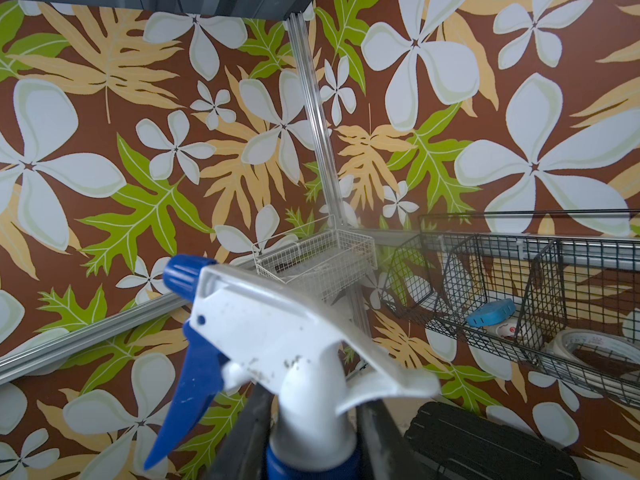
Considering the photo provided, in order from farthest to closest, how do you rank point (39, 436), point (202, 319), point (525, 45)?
point (39, 436), point (525, 45), point (202, 319)

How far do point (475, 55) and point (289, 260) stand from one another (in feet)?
1.752

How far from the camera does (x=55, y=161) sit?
1.489 feet

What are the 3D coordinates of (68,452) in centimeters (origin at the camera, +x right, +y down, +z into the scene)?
(-47.1, 37.0, 48.8)

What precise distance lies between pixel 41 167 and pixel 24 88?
4.68 inches

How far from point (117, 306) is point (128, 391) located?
0.167 m

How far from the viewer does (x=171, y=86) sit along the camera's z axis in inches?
21.65

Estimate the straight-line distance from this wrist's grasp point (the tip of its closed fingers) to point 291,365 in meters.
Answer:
0.029

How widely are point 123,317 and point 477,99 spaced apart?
0.716 meters

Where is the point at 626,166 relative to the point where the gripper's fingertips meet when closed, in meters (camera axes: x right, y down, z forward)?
(0.366, -0.132, 0.236)

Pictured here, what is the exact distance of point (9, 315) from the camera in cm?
43.2

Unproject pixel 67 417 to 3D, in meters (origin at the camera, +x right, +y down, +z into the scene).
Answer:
(-0.469, 0.307, 0.484)

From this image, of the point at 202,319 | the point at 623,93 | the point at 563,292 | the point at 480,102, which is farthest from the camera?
the point at 480,102

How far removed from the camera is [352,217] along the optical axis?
76.9 cm

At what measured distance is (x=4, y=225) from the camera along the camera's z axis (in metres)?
0.423

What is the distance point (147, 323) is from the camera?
1.805 ft

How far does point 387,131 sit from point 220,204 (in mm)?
405

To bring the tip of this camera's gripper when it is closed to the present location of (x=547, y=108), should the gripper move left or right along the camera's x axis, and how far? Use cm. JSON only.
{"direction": "right", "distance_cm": 30.7}

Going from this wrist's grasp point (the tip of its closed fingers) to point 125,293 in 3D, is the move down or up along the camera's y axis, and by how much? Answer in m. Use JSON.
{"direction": "down", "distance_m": 0.048}

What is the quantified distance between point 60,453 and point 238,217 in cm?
53.2

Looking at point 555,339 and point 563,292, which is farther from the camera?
point 563,292

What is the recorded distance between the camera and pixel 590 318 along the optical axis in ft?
1.320

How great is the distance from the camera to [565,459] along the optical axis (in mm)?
437

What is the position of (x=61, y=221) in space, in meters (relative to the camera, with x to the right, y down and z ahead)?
(-0.459, -0.031, 0.463)

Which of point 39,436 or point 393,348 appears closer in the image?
point 39,436

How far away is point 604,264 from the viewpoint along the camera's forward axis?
1.146 ft
